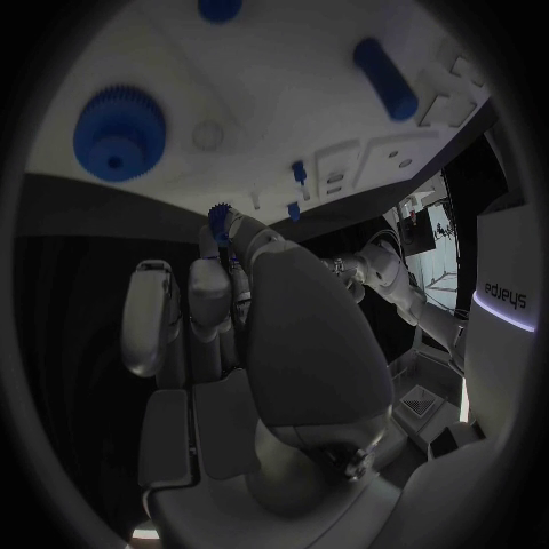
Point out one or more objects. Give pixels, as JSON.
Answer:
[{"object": "blue cylinder", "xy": [384, 78]}, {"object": "larger blue gear", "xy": [119, 134]}]

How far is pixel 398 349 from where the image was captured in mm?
1126

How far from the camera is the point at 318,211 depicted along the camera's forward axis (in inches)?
13.10

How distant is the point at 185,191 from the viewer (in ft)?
0.453

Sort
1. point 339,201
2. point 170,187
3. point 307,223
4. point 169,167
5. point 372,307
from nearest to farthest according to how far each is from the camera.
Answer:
point 169,167 < point 170,187 < point 339,201 < point 307,223 < point 372,307

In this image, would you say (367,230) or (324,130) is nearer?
(324,130)

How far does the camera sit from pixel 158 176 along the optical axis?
10.2 cm

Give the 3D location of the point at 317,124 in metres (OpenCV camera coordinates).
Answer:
(0.039, -0.099, 0.100)

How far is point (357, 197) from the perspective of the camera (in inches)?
11.52

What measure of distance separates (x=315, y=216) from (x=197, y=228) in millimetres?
276

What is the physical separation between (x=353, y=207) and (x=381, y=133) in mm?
282

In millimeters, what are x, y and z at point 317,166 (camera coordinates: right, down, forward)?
(53, -98, 153)

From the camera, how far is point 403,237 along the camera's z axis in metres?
1.193

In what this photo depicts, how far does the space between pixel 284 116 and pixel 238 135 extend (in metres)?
0.036

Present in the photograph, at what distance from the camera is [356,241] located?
1.142m

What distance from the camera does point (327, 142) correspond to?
0.123 m

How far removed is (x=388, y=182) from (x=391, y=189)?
0.081 metres
